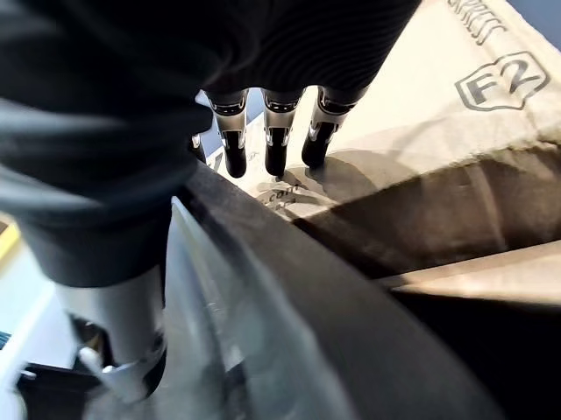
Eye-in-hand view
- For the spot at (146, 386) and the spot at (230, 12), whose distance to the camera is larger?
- the spot at (146, 386)
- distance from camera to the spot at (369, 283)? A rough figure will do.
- 7 cm
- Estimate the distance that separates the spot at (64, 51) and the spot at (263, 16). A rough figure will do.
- 4 cm
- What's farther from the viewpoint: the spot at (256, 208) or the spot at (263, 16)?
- the spot at (256, 208)
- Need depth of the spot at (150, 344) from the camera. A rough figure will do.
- 8 cm
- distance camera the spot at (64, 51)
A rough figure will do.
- 4 cm
